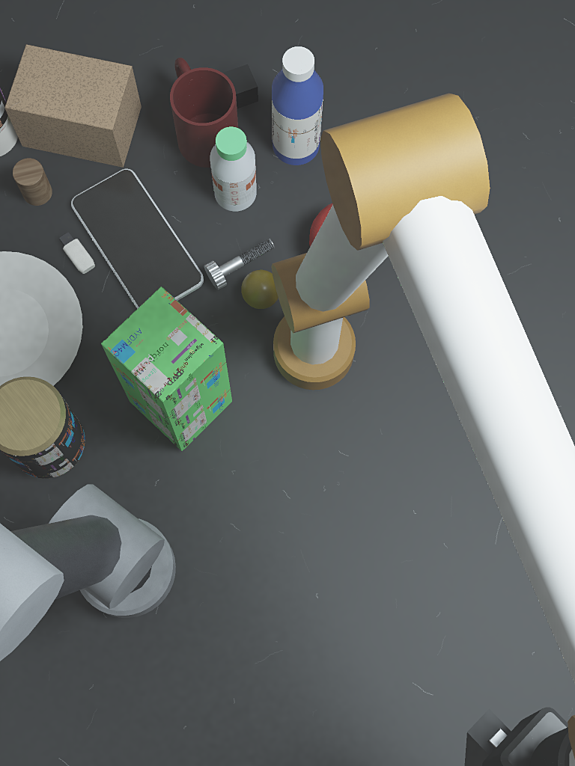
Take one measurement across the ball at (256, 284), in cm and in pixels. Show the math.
True span: about 3.8 cm
Opposite edges: (253, 271), (263, 308)
Span in pixels = sqrt((263 - 253)^2 + (308 - 271)^2) = 38 px
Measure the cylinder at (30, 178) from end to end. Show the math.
True span: about 5.3 cm
Opposite edges: (21, 159), (43, 204)
Span in pixels = sqrt((43 - 21)^2 + (204 - 159)^2) = 50 px
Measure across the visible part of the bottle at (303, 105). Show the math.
True span: about 5.0 cm
Opposite edges: (272, 105), (322, 105)
Span in pixels = 322 - 272 = 50 px
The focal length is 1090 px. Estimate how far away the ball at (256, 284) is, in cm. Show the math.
Distance from the camera = focal length * true span / span in pixels = 1090 * 3.8 / 38 = 109.0 cm
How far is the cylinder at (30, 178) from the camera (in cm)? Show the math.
Distance from the camera = focal length * true span / span in pixels = 1090 * 5.3 / 50 = 115.5 cm
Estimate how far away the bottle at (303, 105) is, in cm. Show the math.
Distance from the camera = focal length * true span / span in pixels = 1090 * 5.0 / 50 = 109.0 cm
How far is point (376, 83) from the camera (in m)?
1.199
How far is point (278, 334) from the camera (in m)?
1.079
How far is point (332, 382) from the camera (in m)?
1.086
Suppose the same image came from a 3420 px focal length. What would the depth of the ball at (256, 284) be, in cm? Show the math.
Distance from the camera = focal length * true span / span in pixels = 3420 * 3.8 / 38 = 342.0 cm
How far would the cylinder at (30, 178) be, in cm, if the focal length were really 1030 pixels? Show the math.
Distance from the camera = focal length * true span / span in pixels = 1030 * 5.3 / 50 = 109.2 cm
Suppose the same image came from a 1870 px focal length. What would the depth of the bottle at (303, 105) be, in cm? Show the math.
Distance from the camera = focal length * true span / span in pixels = 1870 * 5.0 / 50 = 187.0 cm
